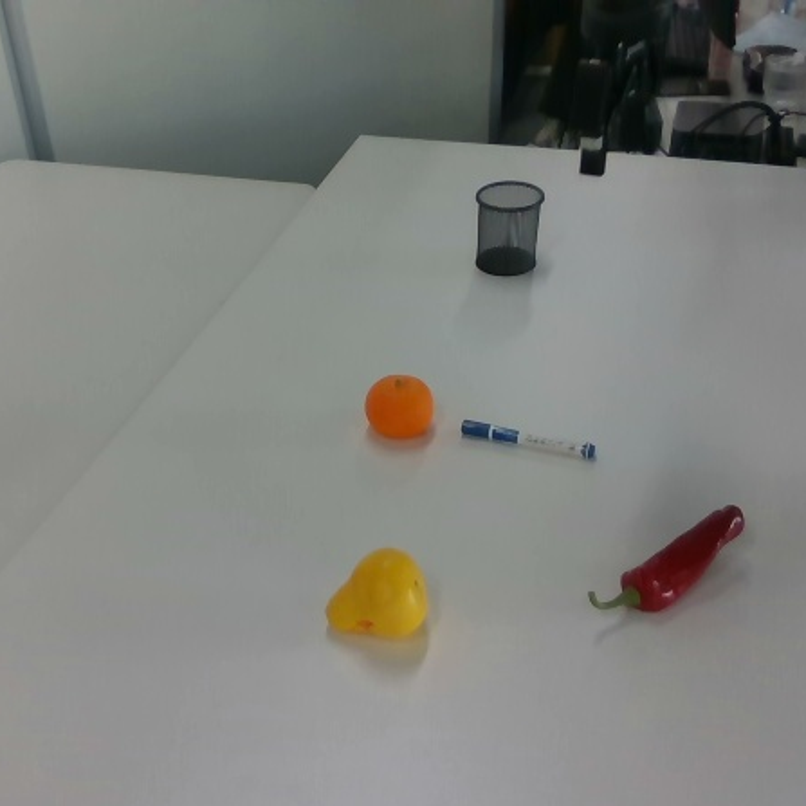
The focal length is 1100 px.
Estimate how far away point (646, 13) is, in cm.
91.7
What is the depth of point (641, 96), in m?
1.01
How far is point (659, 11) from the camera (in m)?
0.92
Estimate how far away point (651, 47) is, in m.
1.01
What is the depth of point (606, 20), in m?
0.93
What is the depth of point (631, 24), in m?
0.92
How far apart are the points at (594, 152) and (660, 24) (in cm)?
11.5
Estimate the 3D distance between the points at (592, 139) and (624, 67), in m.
0.07
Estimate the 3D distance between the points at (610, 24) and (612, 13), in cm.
0.9
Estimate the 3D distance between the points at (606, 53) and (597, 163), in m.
0.09
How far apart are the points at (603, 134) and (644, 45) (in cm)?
9.8
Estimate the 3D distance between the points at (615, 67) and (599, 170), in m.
0.09
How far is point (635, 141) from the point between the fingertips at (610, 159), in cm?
4.4
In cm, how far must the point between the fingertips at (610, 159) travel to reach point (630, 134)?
4.5
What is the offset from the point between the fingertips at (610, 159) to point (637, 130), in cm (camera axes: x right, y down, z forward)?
3.0, -3.1, 1.7
